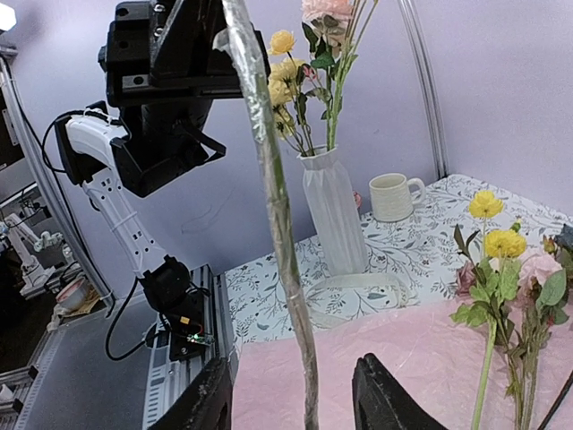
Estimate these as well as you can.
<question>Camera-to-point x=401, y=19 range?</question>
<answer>670 mm</answer>
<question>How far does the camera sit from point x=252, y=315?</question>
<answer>540 mm</answer>
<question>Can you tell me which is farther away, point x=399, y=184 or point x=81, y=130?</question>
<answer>point x=399, y=184</answer>
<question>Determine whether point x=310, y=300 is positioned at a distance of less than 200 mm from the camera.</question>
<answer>no</answer>
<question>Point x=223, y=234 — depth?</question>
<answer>749 mm</answer>
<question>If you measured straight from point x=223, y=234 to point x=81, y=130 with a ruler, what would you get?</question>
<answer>455 mm</answer>
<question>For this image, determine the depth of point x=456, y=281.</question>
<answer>444 mm</answer>
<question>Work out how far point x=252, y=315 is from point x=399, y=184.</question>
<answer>416 mm</answer>
